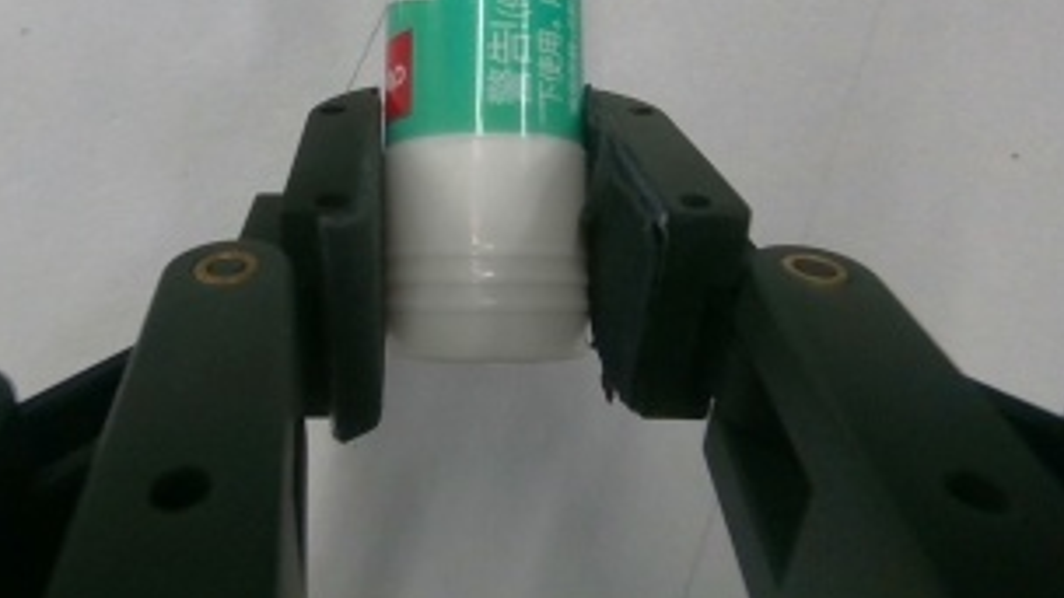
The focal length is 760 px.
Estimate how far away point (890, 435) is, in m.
0.056
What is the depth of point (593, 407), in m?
0.138
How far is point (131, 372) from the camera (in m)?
0.060
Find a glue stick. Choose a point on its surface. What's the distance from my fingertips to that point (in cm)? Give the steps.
Where the fingertips would meet: at (461, 194), depth ≈ 10.8 cm
Glue stick: at (484, 162), depth ≈ 8.2 cm
Ahead = object depth − fingertip depth = 8.2 − 10.8 = -2.6 cm
Right of the fingertips ≈ 0.1 cm
Down from the fingertips ≈ -0.2 cm
Straight-line distance = √(ahead² + right² + down²) = √((-2.6)² + 0.1² + (-0.2)²) = 2.6 cm
